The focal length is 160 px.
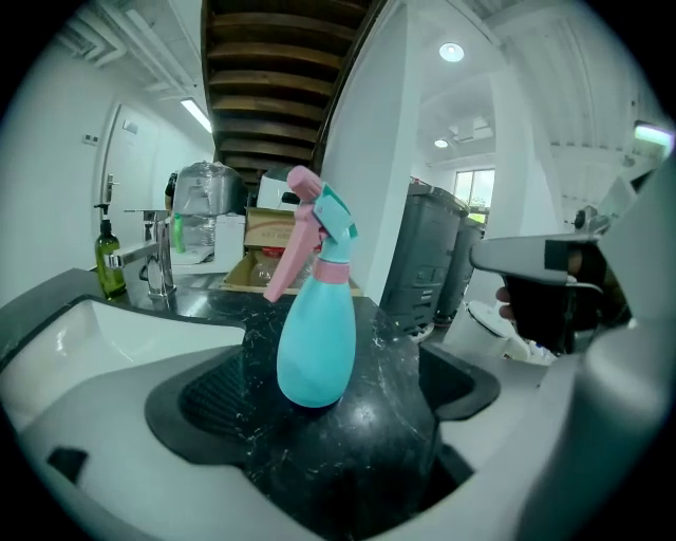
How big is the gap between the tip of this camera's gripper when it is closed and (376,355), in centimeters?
14.5

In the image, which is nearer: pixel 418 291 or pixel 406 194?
pixel 406 194

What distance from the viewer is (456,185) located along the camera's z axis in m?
5.136

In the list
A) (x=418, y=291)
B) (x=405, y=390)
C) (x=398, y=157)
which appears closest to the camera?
(x=405, y=390)

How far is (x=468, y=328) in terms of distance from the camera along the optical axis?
27.9 cm

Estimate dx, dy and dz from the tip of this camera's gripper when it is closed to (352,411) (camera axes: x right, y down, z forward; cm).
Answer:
(0.7, 9.7, 2.4)

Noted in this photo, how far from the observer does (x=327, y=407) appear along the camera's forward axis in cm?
13.6

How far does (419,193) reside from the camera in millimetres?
731

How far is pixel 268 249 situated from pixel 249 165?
175.1 centimetres

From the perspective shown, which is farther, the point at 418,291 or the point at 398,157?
the point at 418,291

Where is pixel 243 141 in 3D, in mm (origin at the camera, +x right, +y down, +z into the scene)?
(-1137, -1539, 1434)

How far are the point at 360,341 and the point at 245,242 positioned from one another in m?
0.881

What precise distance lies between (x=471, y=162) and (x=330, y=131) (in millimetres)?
6164

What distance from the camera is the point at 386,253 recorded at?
641 mm

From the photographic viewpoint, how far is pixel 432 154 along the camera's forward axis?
202.55 inches

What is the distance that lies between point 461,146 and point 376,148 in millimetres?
7094

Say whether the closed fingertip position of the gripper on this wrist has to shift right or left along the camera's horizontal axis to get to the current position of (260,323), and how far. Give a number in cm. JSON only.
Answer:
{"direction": "left", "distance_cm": 14.0}

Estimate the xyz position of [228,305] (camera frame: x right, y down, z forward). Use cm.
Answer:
(-21.3, 7.2, 27.1)

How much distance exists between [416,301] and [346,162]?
42.57 inches

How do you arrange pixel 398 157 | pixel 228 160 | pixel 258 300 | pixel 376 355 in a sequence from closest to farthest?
pixel 376 355
pixel 258 300
pixel 398 157
pixel 228 160

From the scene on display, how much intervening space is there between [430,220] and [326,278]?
2.899 feet

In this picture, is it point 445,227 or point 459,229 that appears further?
point 459,229

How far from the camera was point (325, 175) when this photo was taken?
174.4 cm

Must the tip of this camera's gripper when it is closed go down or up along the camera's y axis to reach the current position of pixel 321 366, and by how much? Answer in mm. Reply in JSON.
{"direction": "down", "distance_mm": 28}

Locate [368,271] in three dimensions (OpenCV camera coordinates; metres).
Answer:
(0.126, 0.008, 0.670)

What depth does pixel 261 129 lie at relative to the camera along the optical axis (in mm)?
1294

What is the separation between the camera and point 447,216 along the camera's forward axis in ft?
2.689
